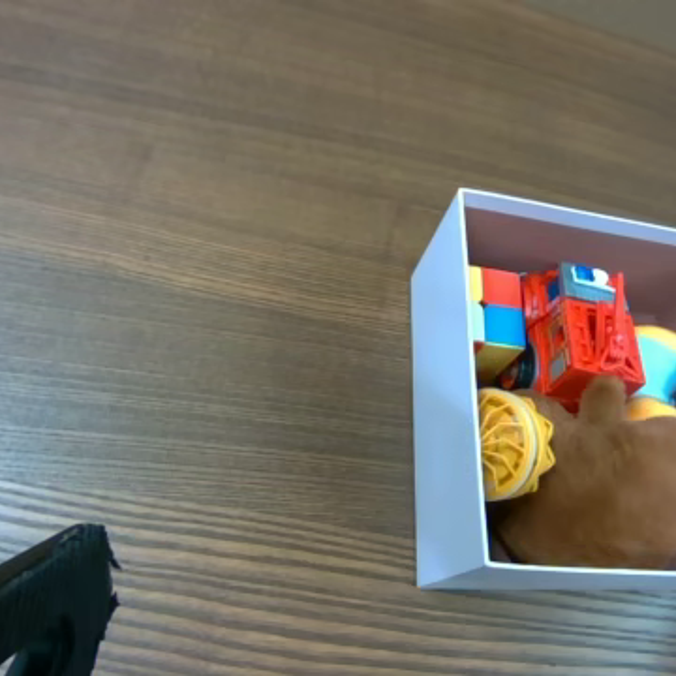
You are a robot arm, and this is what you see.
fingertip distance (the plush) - 20 centimeters
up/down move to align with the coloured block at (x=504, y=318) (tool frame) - 7 centimeters down
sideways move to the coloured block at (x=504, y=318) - 5 centimeters to the right
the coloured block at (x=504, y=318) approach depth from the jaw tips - 24 centimeters
